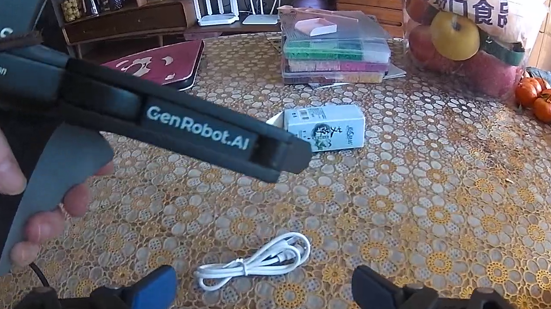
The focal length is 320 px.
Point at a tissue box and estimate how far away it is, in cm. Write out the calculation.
Pixel: (329, 128)
Opposite edges: (323, 106), (326, 150)
Apparent span = √((326 - 323)² + (150 - 106)²) = 44 px
Actual span ≈ 4.1 cm
Depth = focal length · actual span / apparent span = 320 · 4.1 / 44 = 29.8 cm
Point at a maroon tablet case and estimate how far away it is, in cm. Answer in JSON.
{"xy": [170, 65], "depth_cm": 42.5}
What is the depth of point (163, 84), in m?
0.387
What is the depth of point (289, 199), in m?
0.256
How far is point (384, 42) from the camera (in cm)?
36.0
